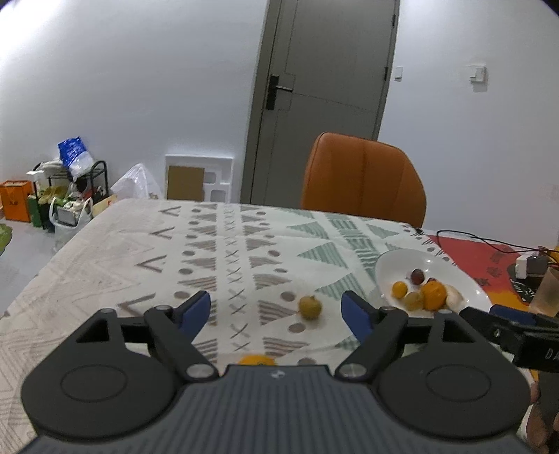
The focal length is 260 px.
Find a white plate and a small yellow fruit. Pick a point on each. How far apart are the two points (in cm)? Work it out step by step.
White plate: pixel (394, 265), depth: about 35.5 cm
Small yellow fruit: pixel (309, 306), depth: about 27.0 cm
Gap across the image: about 14.2 cm
Depth gap = 35.5 - 27.0 = 8.5 cm
Total distance = sqrt(gap across the image^2 + depth gap^2) = sqrt(14.2^2 + 8.5^2) = 16.5 cm
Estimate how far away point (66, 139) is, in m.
1.186
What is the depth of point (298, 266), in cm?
35.8
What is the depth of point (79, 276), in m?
0.255
